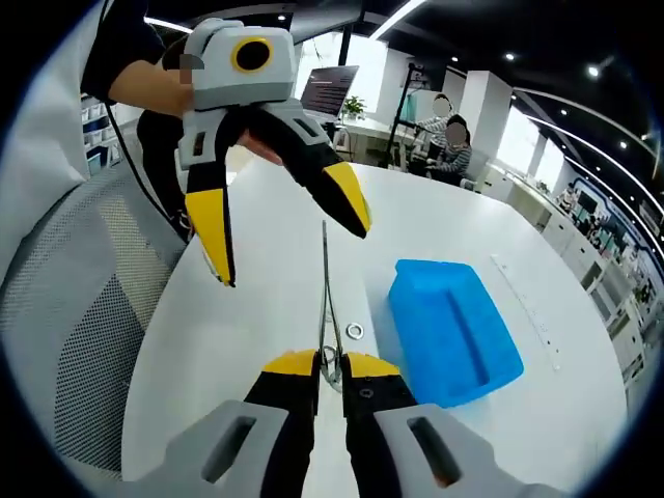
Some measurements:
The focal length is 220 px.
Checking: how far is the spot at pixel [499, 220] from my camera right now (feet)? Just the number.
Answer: 1.9
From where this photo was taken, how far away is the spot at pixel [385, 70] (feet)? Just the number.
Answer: 9.8
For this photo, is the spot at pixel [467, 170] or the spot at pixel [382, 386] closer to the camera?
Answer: spot at pixel [382, 386]
